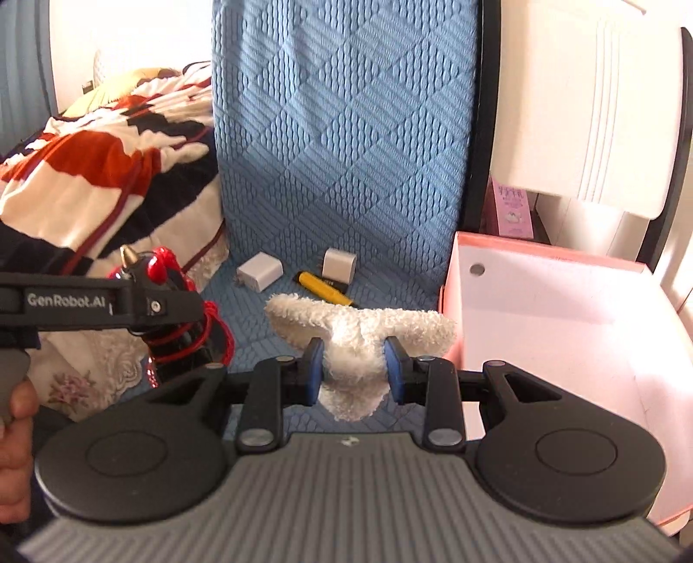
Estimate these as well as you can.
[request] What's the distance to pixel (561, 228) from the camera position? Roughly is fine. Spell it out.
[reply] One hundred one centimetres.
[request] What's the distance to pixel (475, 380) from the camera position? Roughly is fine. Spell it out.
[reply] Nine centimetres.
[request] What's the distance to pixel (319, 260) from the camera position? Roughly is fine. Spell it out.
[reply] Forty-seven centimetres.
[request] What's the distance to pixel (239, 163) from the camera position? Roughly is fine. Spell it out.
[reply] Forty-two centimetres.
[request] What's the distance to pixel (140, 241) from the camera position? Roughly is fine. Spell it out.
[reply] Thirty-three centimetres.
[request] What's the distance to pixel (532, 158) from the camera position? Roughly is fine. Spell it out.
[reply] Thirty-one centimetres.
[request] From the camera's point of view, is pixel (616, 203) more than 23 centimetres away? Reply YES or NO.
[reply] YES.
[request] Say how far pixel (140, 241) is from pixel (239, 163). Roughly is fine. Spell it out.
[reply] Eighteen centimetres.
